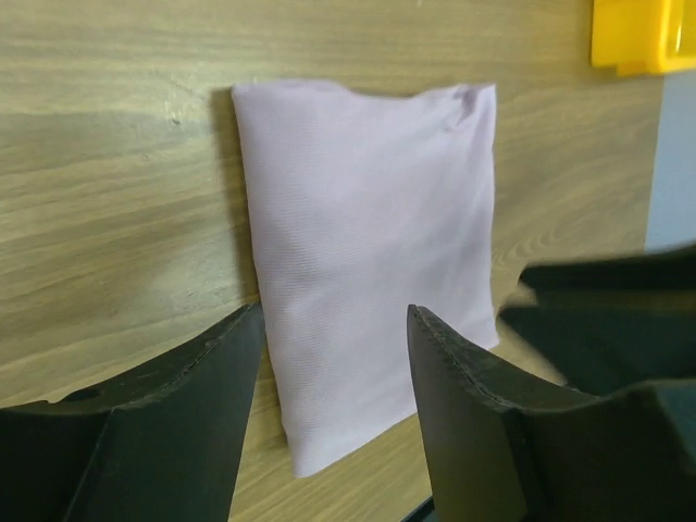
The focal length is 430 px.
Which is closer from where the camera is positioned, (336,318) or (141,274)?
(141,274)

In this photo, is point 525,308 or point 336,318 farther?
point 336,318

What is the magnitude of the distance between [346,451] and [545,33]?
1.146 feet

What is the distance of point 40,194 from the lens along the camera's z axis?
6.32 inches

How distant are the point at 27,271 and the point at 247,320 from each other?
3.92 inches

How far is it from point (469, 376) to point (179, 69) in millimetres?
175

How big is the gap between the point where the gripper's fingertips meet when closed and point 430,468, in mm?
59

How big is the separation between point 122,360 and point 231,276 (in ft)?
0.202

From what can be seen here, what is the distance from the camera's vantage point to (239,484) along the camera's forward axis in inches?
9.48

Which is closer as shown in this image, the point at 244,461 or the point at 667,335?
the point at 667,335

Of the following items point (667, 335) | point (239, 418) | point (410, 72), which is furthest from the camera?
point (410, 72)

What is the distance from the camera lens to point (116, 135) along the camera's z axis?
6.78 inches

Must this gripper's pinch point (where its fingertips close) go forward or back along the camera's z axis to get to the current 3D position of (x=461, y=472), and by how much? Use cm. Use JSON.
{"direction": "back", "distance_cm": 6.9}

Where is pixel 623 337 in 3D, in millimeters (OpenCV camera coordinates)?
(105, 27, 162)

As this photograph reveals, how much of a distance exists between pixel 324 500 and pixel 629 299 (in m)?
0.228

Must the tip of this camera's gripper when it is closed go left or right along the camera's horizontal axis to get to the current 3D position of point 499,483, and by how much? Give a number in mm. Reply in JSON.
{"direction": "right", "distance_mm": 29}

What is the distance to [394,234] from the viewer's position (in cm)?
24.0

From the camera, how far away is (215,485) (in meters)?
0.100

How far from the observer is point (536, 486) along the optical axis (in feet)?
0.184

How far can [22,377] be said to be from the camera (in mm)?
168

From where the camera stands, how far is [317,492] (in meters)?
0.279

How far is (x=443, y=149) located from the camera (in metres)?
0.254

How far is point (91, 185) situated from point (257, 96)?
7.7 cm

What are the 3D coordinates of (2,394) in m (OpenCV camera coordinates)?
(-0.137, 0.050, 0.165)

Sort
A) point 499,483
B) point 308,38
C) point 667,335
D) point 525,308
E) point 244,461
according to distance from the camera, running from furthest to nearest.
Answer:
1. point 244,461
2. point 308,38
3. point 525,308
4. point 667,335
5. point 499,483

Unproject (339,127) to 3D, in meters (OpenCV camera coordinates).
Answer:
(-0.005, -0.067, 0.203)

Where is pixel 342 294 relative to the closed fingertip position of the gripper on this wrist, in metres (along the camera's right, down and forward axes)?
(0.001, -0.002, 0.076)
